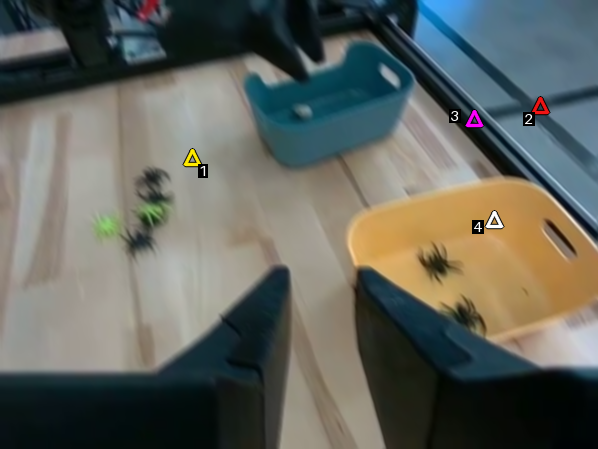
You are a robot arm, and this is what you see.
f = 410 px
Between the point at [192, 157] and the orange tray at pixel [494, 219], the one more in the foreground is the orange tray at pixel [494, 219].
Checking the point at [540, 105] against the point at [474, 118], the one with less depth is the point at [474, 118].
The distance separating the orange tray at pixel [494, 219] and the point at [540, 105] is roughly 178.8 cm.
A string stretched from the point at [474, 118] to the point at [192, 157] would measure 29.1 cm.
